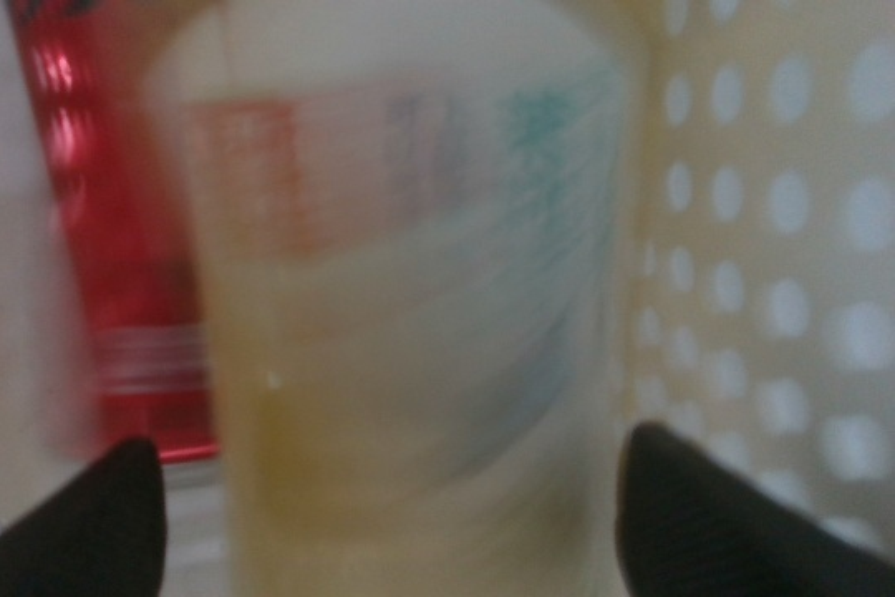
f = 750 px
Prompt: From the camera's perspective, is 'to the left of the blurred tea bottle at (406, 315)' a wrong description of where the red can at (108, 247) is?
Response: No

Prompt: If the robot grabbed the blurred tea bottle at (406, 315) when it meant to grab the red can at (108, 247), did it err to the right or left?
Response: Right

